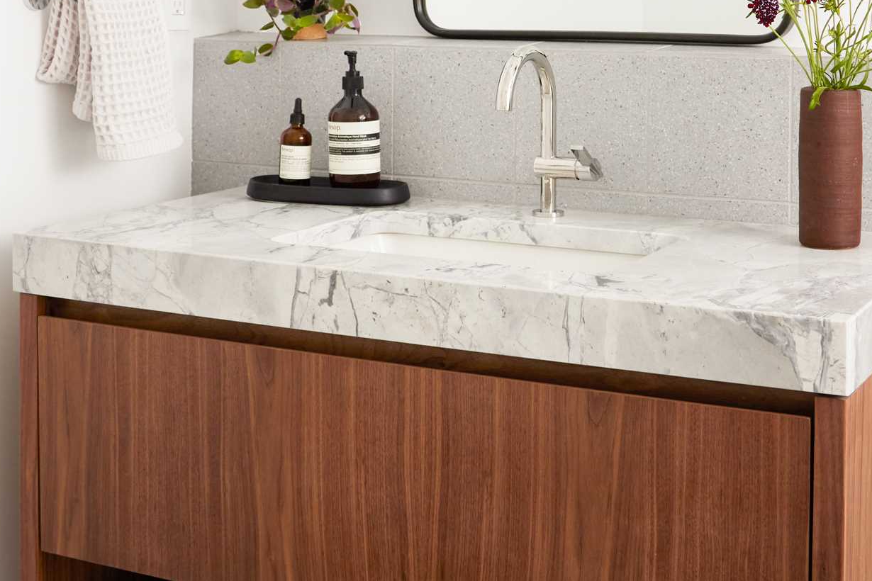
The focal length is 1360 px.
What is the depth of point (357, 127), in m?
1.99
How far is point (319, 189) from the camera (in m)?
1.97
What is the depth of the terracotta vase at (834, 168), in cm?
162.1
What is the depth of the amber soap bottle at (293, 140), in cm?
202.7
